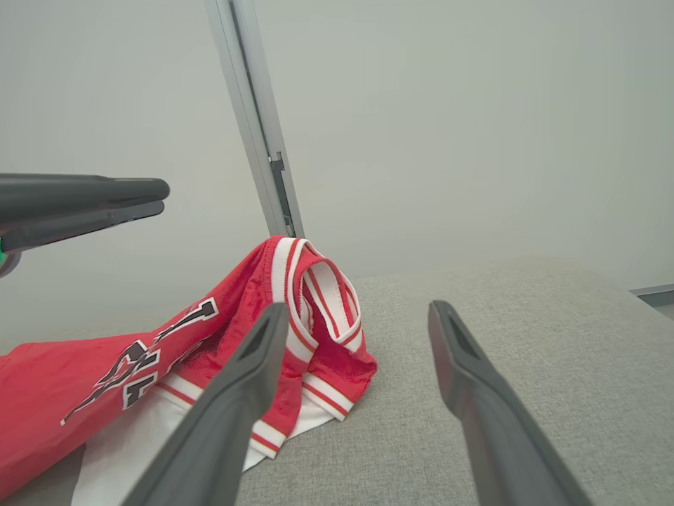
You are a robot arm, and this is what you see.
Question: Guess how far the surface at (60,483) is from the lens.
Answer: It's 8.4 inches away.

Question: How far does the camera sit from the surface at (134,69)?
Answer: I'd estimate 23.4 inches.

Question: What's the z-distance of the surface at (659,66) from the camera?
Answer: It's about 23.2 inches away.

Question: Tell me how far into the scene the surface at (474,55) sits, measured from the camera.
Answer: I'd say 23.3 inches.

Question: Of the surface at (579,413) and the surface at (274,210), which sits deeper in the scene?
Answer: That would be the surface at (274,210).

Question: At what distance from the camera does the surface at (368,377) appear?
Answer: Estimated at 9.3 inches.

